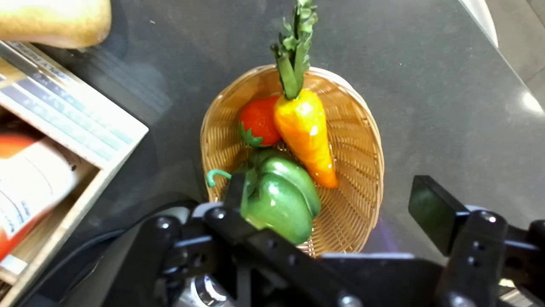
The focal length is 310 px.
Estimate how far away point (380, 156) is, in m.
0.271
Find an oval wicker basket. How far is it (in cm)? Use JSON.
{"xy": [371, 128], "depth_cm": 26.2}
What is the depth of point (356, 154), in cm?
30.5
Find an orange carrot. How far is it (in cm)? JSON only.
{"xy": [307, 134], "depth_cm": 24.7}
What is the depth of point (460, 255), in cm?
8.8
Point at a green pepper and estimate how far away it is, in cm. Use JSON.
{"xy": [281, 196], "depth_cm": 26.4}
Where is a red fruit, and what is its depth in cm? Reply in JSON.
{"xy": [259, 122], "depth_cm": 26.9}
